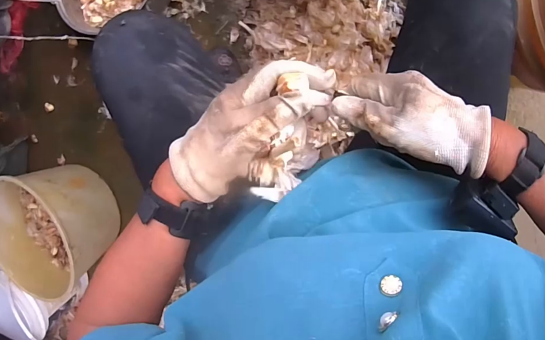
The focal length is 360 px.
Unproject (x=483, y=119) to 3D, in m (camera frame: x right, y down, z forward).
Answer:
(0.166, -0.035, 0.242)

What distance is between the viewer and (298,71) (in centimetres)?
28.8

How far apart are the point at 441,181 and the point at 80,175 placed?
85.8 centimetres

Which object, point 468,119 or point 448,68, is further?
point 448,68

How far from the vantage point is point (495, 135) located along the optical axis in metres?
0.237

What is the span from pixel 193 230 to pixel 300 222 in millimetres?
99

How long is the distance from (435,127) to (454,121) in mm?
18

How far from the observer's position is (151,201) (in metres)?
0.302

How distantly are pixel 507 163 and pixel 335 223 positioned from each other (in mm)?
153

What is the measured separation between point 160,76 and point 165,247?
182 millimetres

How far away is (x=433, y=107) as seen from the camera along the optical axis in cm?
25.0

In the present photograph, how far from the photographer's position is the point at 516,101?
0.703m

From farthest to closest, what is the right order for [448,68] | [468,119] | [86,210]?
1. [86,210]
2. [448,68]
3. [468,119]

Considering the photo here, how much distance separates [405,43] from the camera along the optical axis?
0.365 metres

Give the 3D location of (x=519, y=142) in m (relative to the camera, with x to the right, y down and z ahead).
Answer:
(0.195, -0.016, 0.231)

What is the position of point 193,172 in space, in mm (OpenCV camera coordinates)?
(-65, 3, 289)

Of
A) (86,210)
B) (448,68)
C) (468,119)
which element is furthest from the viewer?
(86,210)

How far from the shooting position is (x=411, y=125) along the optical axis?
25.5 cm

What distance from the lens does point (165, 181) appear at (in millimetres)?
299

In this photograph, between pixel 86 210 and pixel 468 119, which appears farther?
pixel 86 210

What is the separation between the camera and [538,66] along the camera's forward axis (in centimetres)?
41.2

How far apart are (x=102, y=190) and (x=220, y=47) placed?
0.482 metres
